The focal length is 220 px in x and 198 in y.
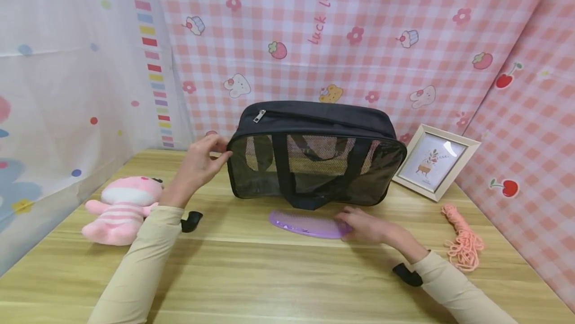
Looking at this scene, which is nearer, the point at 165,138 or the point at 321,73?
the point at 321,73

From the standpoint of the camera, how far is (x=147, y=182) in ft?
1.71

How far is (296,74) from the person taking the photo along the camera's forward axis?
23.06 inches

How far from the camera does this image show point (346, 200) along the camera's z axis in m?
0.59

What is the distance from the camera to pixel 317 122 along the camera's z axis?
0.44m

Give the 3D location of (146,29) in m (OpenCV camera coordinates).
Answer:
(-0.343, -0.353, 0.539)

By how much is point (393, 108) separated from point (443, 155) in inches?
7.56

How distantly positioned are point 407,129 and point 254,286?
0.61 meters

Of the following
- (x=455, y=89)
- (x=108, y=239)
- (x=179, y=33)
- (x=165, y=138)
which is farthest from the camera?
(x=165, y=138)

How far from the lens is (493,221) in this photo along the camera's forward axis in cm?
54.8

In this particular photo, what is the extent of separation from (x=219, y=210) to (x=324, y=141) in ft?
1.24

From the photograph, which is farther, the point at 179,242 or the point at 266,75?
the point at 266,75

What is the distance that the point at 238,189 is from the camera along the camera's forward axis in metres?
0.55

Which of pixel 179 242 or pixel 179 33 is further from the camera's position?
pixel 179 33

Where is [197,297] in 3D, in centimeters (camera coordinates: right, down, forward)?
(-15.9, 25.9, 38.5)

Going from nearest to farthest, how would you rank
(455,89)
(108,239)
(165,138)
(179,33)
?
(108,239) < (179,33) < (455,89) < (165,138)

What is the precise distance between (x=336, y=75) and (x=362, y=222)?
16.31 inches

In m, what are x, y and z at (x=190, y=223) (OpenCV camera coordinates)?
(-0.179, 0.124, 0.408)

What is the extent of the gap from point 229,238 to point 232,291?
0.11 metres

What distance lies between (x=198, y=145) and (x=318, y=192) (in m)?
0.29

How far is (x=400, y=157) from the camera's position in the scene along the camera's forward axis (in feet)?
1.43

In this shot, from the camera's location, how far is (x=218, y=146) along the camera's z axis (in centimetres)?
44.2

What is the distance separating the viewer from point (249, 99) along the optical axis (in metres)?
0.64
